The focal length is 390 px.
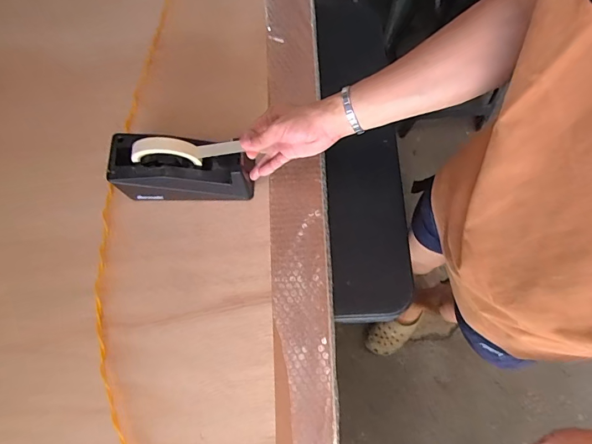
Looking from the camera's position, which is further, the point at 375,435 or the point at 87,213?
the point at 375,435

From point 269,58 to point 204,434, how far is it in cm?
62.4

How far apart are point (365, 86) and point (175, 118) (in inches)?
14.11

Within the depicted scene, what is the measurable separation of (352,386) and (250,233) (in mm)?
832

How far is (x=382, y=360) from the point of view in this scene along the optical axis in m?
1.262

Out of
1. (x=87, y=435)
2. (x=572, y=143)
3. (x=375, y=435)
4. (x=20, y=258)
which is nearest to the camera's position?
(x=572, y=143)

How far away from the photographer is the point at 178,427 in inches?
21.42

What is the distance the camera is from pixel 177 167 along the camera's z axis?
0.567 meters

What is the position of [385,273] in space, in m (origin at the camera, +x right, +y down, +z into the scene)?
(0.143, 0.083, 0.633)

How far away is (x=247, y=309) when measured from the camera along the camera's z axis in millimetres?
590

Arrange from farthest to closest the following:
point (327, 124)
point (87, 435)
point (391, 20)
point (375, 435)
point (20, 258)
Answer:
point (391, 20) → point (375, 435) → point (20, 258) → point (87, 435) → point (327, 124)

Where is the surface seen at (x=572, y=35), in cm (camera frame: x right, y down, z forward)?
(18.4, -12.4, 26.6)

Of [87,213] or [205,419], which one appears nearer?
[205,419]

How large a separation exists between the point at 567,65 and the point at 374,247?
0.411 m

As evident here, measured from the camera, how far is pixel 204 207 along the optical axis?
0.633m

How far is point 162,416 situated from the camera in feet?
1.788

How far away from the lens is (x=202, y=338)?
1.902 ft

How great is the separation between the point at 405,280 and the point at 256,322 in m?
0.242

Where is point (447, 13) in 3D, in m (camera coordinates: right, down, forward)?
(0.397, -0.547, 1.040)

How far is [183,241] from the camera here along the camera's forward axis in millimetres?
622

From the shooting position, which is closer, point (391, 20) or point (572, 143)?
point (572, 143)

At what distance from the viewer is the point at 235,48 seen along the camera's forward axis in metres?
0.750

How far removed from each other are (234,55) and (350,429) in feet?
3.579
